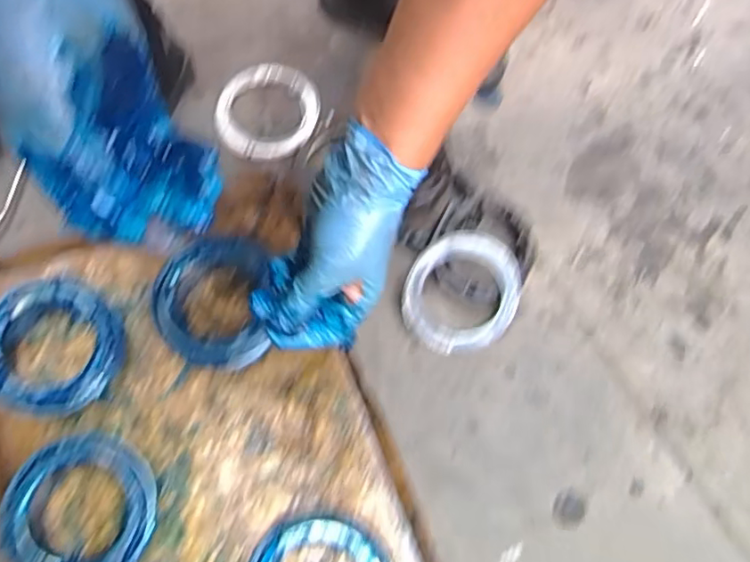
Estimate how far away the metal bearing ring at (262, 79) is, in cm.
72.8
